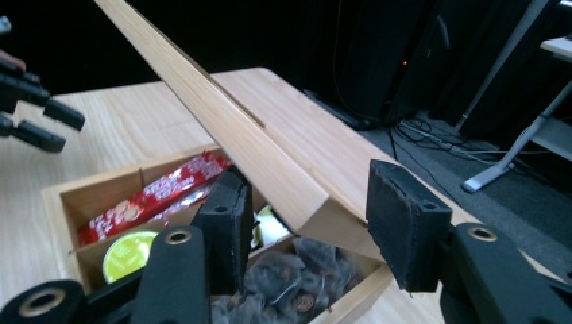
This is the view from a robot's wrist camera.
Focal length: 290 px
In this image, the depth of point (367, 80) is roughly 1.62 m.
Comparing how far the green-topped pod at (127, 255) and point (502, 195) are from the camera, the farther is point (502, 195).
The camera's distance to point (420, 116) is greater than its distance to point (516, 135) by 0.34 m.
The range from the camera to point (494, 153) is 1.83 m.
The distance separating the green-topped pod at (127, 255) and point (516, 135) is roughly 2.22 m.
